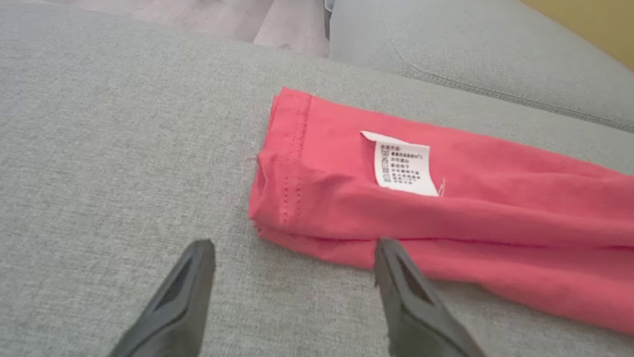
what is distance of point (3,38) to the camera
Round it.
=> 11 in
Which is the closer of the two, the white care label @ (402,163) or point (467,40)?
=> The white care label @ (402,163)
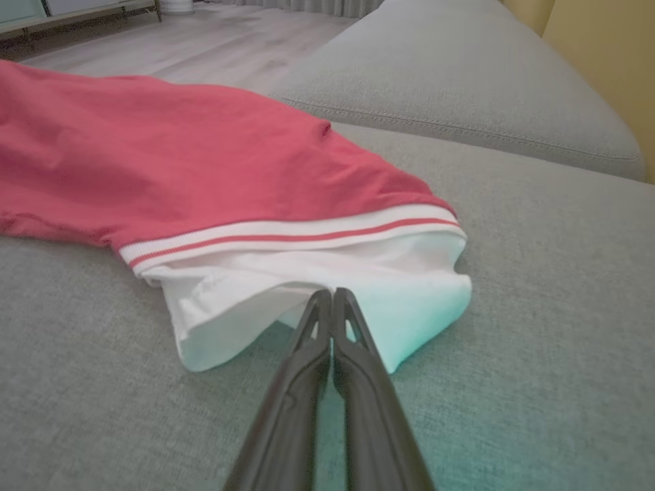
what is distance of the garment @ (163,156) to the camera
Round it.
=> 8 in
Which is the closer of the two, point (190,55) or point (472,30)?
=> Point (472,30)
